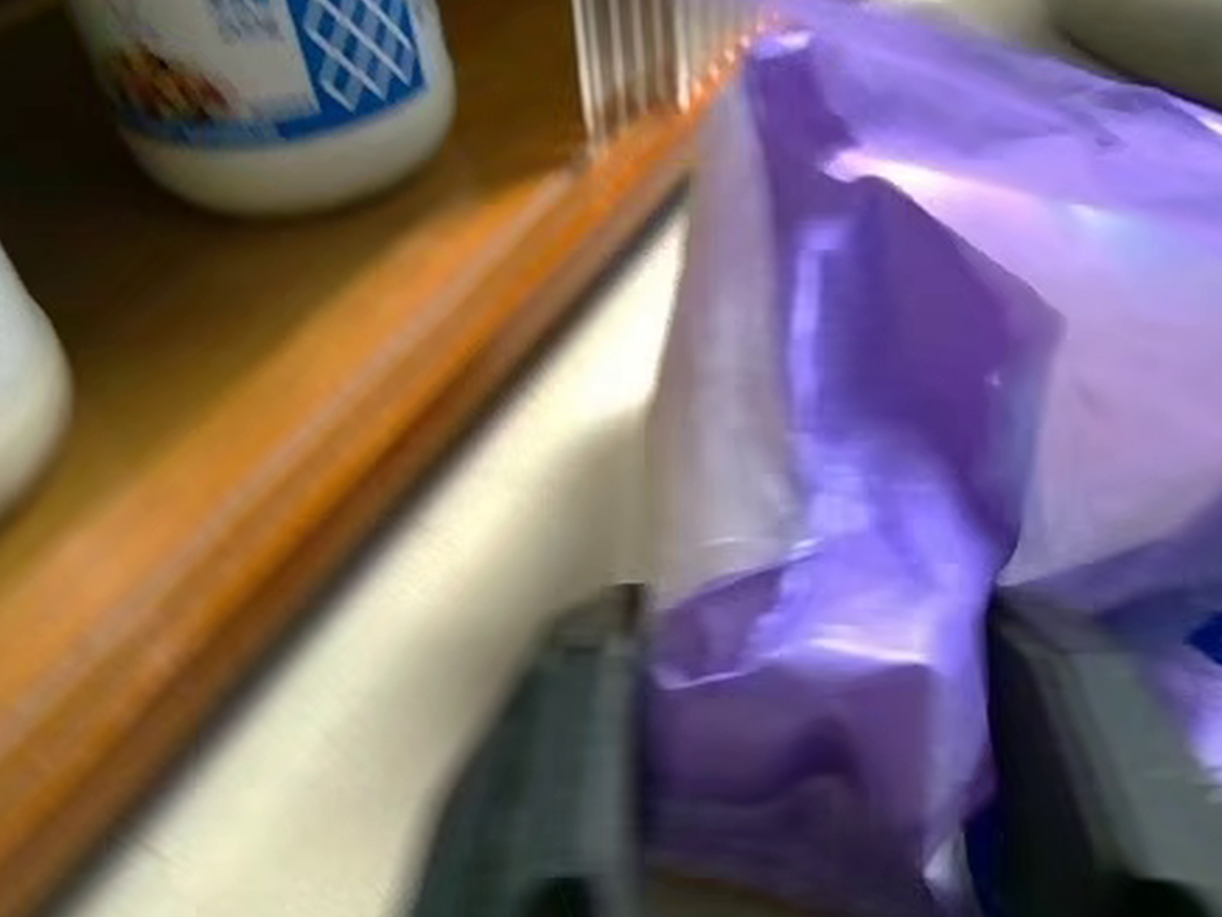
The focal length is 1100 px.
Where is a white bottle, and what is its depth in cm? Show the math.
Pixel: (259, 23)
Opposite edges: (91, 51), (444, 51)
Span in pixels = 444 - 91 = 353 px
Physical span ~ 5.5 cm
Depth = focal length * physical span / span in pixels = 1100 * 5.5 / 353 = 17.1 cm
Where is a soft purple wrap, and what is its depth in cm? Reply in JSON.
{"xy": [1147, 360], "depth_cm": 9.5}
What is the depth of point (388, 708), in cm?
13.6
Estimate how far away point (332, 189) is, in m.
0.184
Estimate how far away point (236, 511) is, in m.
0.141
